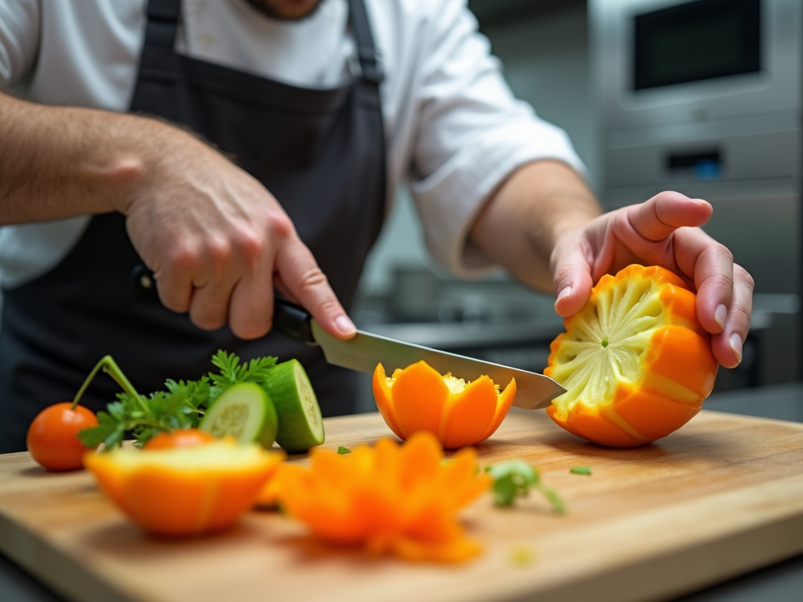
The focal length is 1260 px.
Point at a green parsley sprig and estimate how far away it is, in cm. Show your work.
Location: (168, 401)
Endpoints: (78, 435), (275, 361)
Apparent size = sqrt((275 - 78)^2 + (435 - 361)^2) = 210 px
True size: about 12.0 cm
Distance = focal length * true size / apparent size = 1260 * 12.0 / 210 = 72.0 cm
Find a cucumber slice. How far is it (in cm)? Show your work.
Location: (295, 407)
Endpoints: (285, 362), (305, 451)
Apparent size = sqrt((305 - 285)^2 + (451 - 362)^2) = 91 px
True size: about 5.4 cm
Distance = focal length * true size / apparent size = 1260 * 5.4 / 91 = 74.8 cm
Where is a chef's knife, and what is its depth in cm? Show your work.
Location: (405, 356)
Endpoints: (273, 322), (565, 392)
Apparent size = sqrt((565 - 273)^2 + (392 - 322)^2) = 300 px
True size: about 20.1 cm
Distance = focal length * true size / apparent size = 1260 * 20.1 / 300 = 84.4 cm
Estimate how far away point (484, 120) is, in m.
1.127
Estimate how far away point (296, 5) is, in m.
1.036
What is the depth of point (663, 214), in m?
0.803
